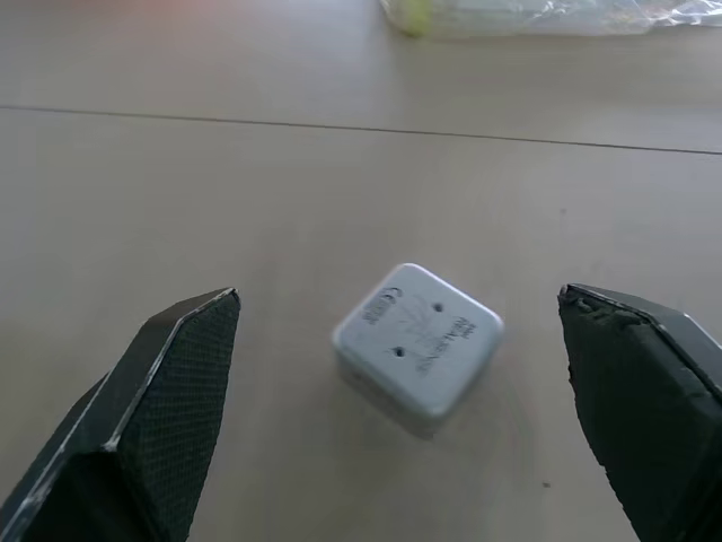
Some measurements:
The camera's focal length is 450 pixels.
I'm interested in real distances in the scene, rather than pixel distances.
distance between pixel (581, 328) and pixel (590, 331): 0.4 cm
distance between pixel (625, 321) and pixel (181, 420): 7.5 cm
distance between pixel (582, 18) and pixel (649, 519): 25.4 cm
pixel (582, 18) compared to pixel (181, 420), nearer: pixel (181, 420)
